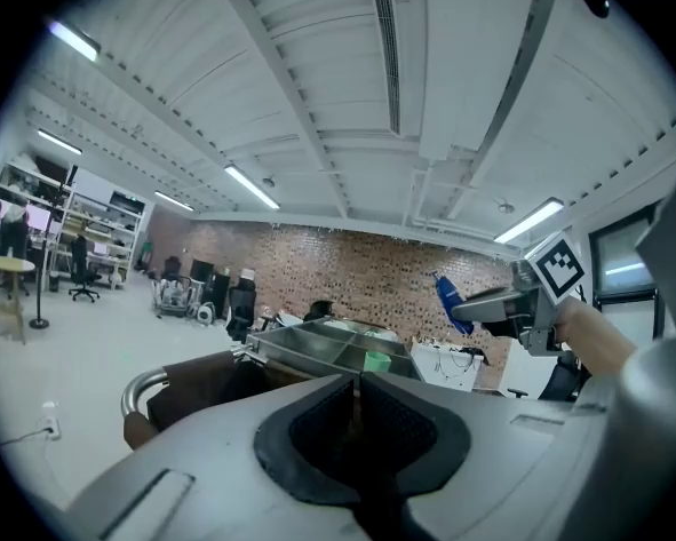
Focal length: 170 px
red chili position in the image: No red chili in view.
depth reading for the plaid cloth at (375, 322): Plaid cloth not found.
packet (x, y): (447, 301)
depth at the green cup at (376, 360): 0.40 m.
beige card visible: False.
